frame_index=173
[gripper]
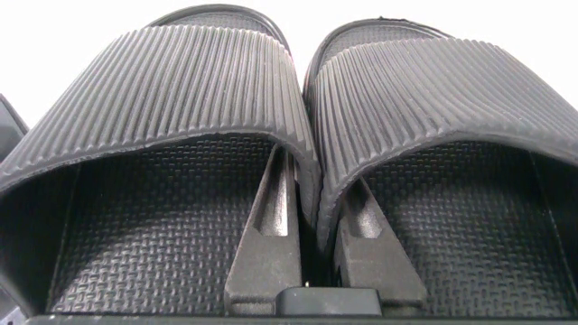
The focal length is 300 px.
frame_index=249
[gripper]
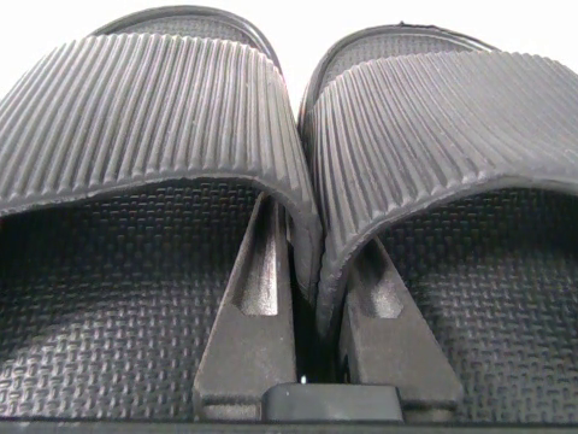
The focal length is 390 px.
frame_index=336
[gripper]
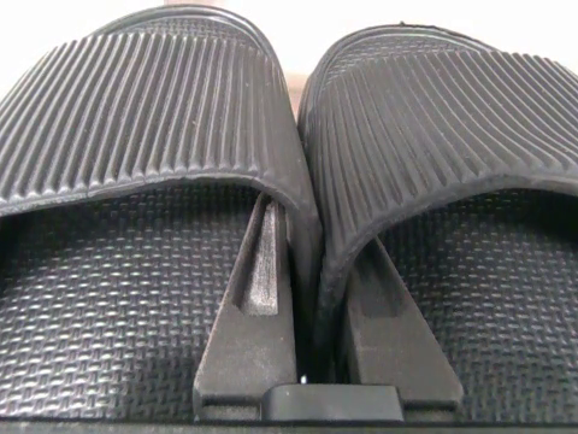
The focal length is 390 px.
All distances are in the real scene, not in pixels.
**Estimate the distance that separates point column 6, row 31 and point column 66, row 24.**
4.5 centimetres

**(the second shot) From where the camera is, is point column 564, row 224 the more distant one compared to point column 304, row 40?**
No

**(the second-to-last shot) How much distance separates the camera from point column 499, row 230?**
10.9 centimetres

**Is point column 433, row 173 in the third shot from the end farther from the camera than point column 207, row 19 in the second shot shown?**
No

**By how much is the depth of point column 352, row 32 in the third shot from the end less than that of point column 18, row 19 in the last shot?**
10.8 centimetres

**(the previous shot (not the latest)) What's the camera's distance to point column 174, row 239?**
9.9 centimetres

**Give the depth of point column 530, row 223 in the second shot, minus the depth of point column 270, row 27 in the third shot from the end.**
-3.6 centimetres

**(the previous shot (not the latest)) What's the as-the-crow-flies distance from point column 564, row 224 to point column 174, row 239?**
10.7 centimetres

